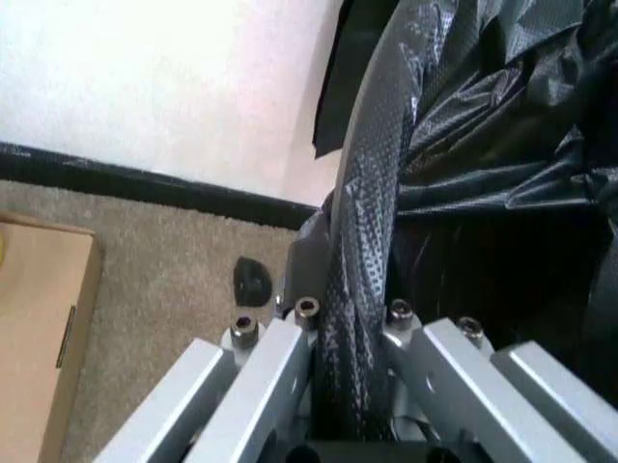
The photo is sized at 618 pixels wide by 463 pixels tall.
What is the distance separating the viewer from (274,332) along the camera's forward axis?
84 millimetres

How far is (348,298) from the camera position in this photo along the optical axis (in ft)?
0.289

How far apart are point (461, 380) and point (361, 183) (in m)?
0.046

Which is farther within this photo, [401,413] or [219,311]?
[219,311]

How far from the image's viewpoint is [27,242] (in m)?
0.339

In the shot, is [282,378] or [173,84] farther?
[173,84]

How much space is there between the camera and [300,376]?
0.281 ft

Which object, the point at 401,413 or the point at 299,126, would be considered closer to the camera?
the point at 401,413

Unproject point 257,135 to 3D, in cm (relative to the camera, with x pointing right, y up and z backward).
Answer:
(-6.5, 9.6, -40.8)

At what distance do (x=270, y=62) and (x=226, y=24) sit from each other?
0.175ft

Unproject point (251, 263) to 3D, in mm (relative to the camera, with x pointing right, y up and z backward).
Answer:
(-88, -36, -496)

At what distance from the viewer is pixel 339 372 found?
86 millimetres

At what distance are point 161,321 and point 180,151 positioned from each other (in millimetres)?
171

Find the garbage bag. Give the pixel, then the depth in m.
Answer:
[362,222], 0.090 m

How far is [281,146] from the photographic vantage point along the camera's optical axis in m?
0.426

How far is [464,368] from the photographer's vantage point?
6.8 centimetres

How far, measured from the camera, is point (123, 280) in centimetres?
41.6

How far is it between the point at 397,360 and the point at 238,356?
0.045 meters
